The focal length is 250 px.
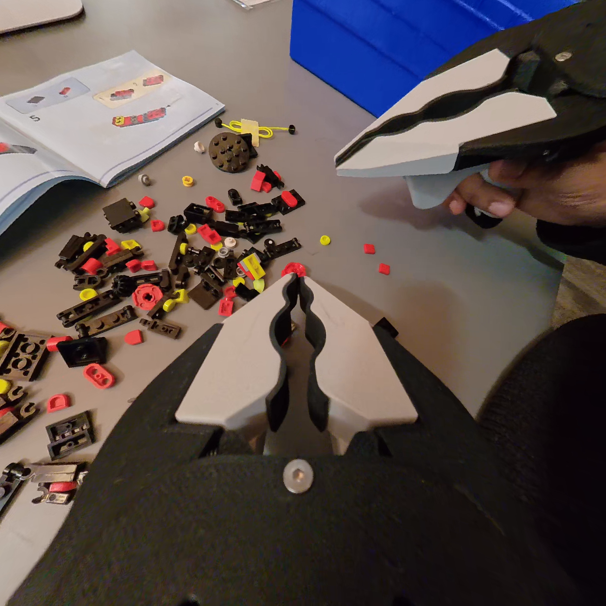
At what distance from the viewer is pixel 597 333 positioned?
0.650 ft

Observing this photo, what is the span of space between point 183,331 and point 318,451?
10.7cm

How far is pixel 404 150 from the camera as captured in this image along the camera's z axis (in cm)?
13.6

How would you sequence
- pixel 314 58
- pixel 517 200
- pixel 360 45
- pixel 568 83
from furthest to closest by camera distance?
pixel 314 58, pixel 360 45, pixel 517 200, pixel 568 83

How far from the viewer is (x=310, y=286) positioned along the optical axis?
0.398ft

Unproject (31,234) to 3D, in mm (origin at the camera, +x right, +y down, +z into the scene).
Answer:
(-167, -42, 157)

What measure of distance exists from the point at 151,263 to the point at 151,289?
0.058 ft

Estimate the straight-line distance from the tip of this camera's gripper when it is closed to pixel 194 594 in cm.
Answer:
13.0

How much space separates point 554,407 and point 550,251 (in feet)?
0.620

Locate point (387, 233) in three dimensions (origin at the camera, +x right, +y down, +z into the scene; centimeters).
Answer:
(7.5, -6.2, 22.5)

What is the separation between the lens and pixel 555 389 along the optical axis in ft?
0.566

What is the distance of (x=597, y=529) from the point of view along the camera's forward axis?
0.119m

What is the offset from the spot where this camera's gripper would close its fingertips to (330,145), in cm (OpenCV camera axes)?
(2.7, -14.2, 10.1)

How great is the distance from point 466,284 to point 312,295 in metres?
0.176

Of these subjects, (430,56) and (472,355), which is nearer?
(472,355)

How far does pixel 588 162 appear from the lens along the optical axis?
141mm

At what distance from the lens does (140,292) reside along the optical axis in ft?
0.503

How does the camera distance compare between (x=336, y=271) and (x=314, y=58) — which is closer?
(x=336, y=271)

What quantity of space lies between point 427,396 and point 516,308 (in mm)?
219

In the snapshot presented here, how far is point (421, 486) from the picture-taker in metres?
0.049

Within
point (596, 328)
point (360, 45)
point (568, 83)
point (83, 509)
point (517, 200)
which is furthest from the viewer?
point (360, 45)

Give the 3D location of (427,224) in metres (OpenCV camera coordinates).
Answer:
(0.118, -0.074, 0.241)

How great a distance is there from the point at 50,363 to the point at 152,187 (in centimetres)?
13.2

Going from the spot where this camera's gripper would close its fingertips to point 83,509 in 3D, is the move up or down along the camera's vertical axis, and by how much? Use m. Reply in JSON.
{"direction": "down", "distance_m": 0.054}

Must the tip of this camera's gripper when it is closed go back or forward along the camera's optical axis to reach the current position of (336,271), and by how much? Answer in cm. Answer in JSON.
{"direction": "forward", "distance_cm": 4.5}

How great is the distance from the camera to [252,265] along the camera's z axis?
0.556 ft
